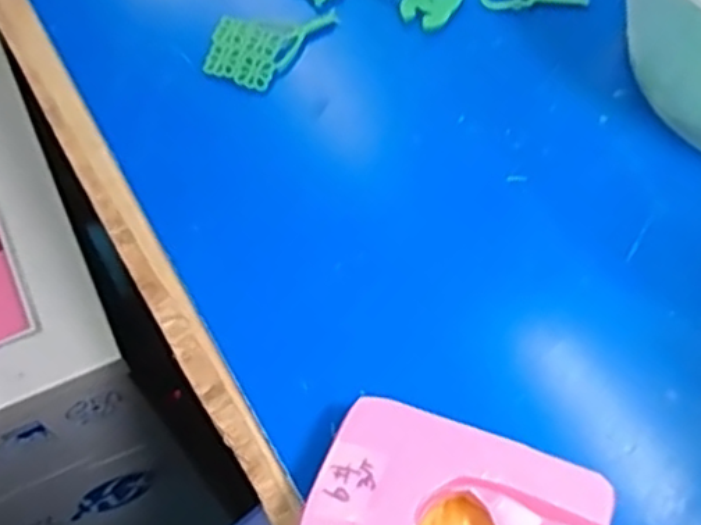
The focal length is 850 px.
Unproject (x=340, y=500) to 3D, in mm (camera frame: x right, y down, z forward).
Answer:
(-3, 60, 210)

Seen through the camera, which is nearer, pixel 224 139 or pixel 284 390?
pixel 284 390

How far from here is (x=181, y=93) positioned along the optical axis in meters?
0.32

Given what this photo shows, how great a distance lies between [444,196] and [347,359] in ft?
0.22

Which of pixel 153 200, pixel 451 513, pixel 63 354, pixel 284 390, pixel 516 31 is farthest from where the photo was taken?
pixel 63 354

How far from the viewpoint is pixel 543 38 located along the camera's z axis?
1.064ft

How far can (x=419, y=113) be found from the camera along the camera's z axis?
0.31 meters

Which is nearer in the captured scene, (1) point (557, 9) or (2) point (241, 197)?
(2) point (241, 197)

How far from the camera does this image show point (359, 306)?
0.27m

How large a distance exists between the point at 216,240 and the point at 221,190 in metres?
0.02

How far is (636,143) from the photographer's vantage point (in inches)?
11.79

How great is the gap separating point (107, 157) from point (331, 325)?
10.3 centimetres

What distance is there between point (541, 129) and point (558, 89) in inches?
0.77

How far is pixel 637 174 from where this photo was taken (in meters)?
0.29

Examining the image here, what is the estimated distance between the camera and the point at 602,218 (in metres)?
0.28

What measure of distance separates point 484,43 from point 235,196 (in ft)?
0.36

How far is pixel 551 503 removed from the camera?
20.2 centimetres

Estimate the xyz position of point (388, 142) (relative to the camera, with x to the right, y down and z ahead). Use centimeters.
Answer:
(1.3, -4.2, 30.2)

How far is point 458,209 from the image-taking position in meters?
0.29

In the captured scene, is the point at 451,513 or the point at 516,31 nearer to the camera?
the point at 451,513

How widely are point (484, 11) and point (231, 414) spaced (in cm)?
18.1

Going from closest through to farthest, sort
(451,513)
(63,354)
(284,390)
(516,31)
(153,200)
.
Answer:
(451,513)
(284,390)
(153,200)
(516,31)
(63,354)

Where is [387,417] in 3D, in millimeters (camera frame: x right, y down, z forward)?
(10, 41, 219)
